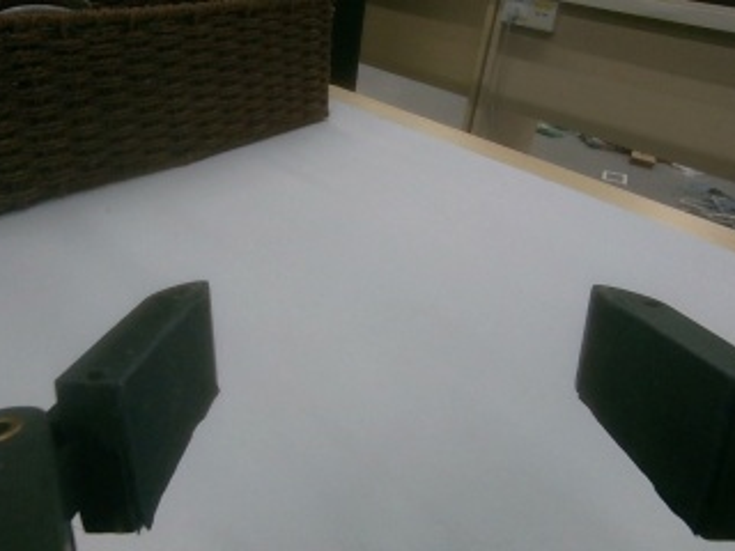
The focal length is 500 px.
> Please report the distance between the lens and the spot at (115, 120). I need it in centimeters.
37.1 cm.
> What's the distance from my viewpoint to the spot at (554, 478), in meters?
0.215 m.
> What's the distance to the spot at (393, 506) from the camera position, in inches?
7.8 in.
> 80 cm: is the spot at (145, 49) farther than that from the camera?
No.
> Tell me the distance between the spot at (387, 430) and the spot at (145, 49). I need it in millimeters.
326 mm.
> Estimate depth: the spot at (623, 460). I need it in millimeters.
226 mm.
